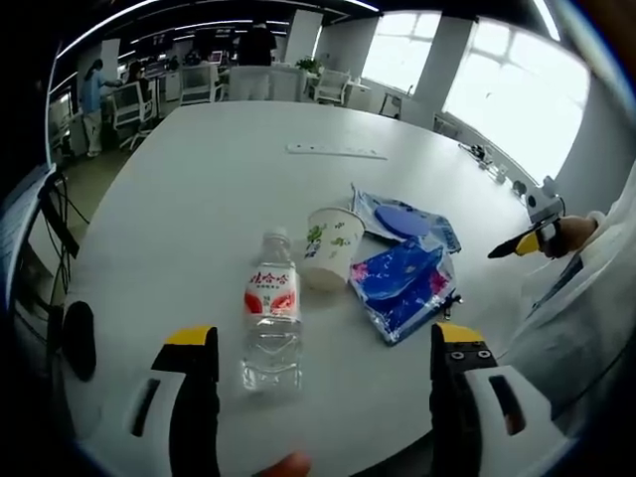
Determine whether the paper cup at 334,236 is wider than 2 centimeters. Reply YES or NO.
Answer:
YES
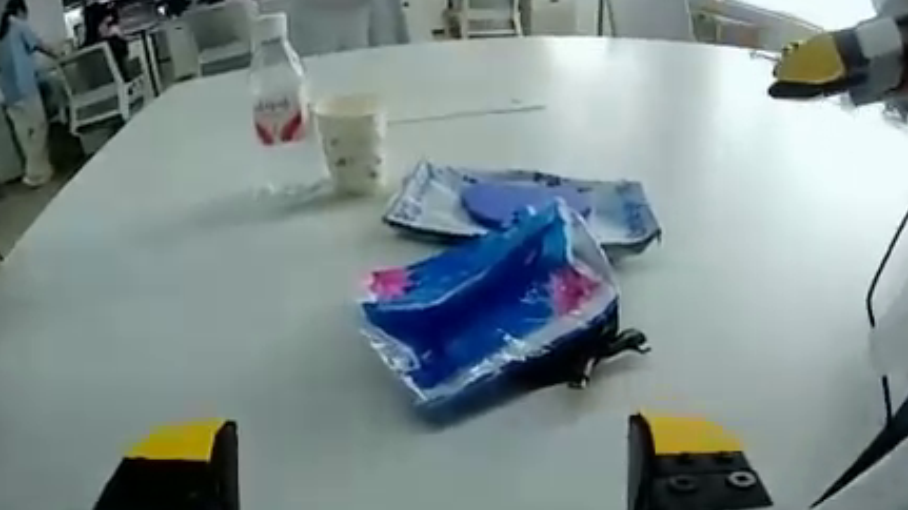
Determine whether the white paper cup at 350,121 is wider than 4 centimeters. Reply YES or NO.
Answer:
YES
